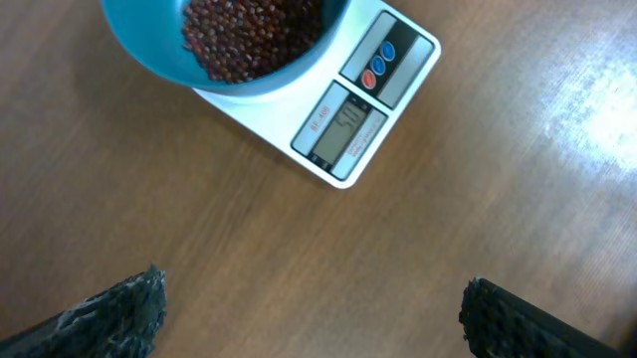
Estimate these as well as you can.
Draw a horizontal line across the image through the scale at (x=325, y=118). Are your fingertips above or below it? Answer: below
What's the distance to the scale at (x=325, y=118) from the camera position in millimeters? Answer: 271 mm
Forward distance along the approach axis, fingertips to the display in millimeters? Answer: 195 mm
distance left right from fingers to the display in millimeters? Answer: right: 25 mm
